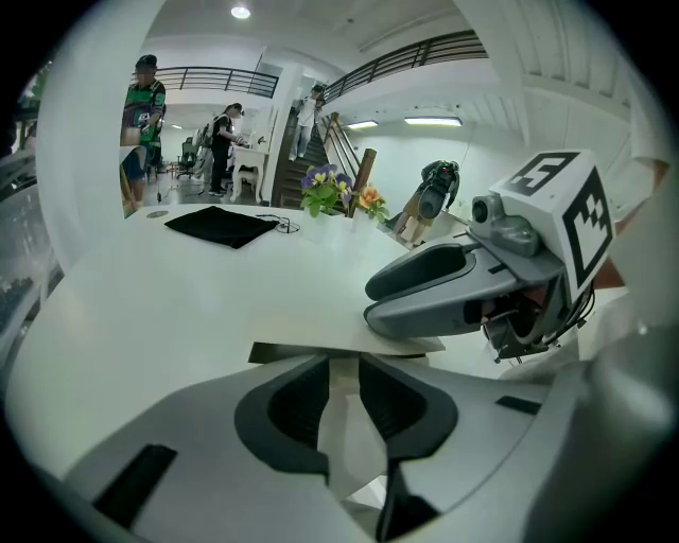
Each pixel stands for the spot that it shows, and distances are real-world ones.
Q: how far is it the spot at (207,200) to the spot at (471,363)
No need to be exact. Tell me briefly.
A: Estimated: 2.9 metres.
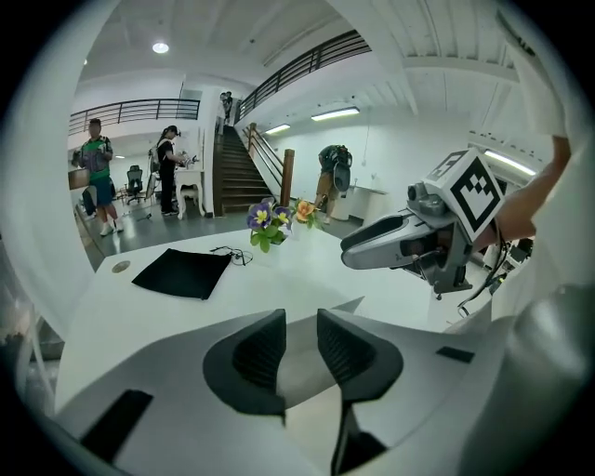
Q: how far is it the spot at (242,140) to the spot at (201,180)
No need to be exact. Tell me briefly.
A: Estimated: 3.1 metres.
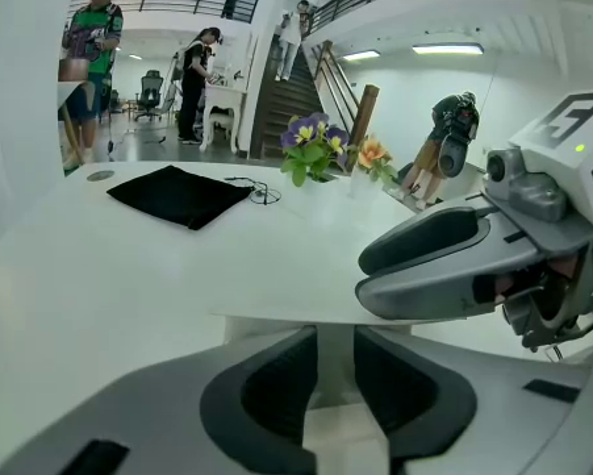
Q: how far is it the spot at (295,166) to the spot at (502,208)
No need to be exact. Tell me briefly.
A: Estimated: 0.2 metres.
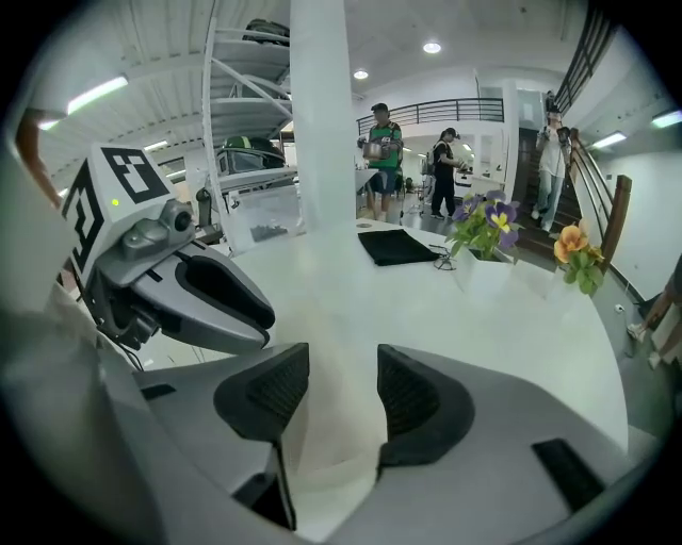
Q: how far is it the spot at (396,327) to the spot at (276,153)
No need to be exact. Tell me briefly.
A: Estimated: 1.1 metres.
